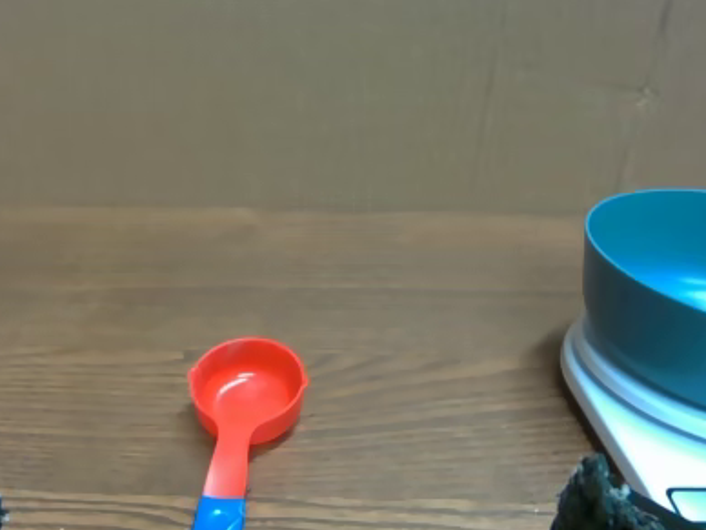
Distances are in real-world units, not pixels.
How distant is the spot at (328,40) from the spot at (44,203)? Don't use digits.
=> thirty-three centimetres
Say which is more distant from the camera: the spot at (304,412) or the spot at (199,59).
=> the spot at (199,59)
Tell me the distance from the camera to the spot at (328,40). Don't use digits.
=> fifty-four centimetres
I need to know if the spot at (44,203) is closer than 100 centimetres to the camera.
=> yep
I'd like the distance from the camera to the spot at (563,135). Don't use digits.
=> sixty centimetres
Q: distance between the spot at (304,412) and the spot at (199,59)? Don't use digits.
=> thirty-five centimetres
